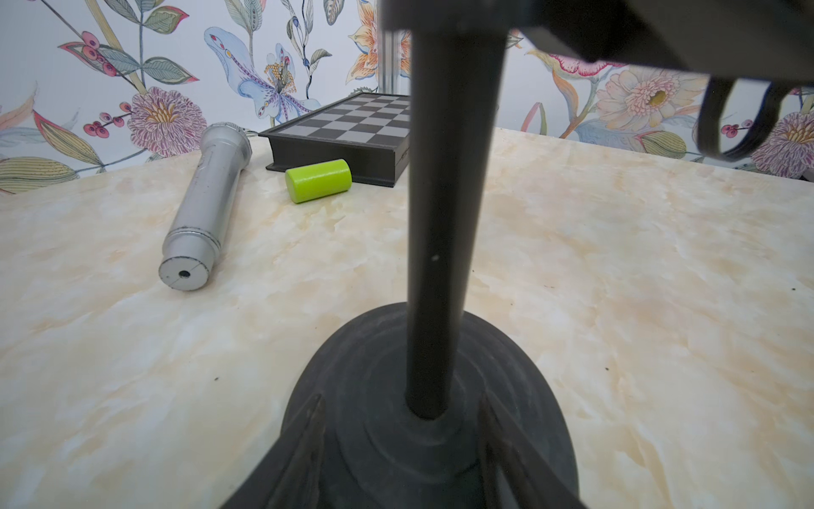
Operator: What's the biggest dimension of the green cylinder? Give it in millimeters. A rough figure will do.
Robot: 60 millimetres.
Operator: which one closer to camera, the microphone or the chessboard?
Robot: It looks like the microphone is nearer.
Operator: What's the distance to the green cylinder from the camera position? Give it in millimeters. A rough figure will do.
Robot: Looks like 269 millimetres.
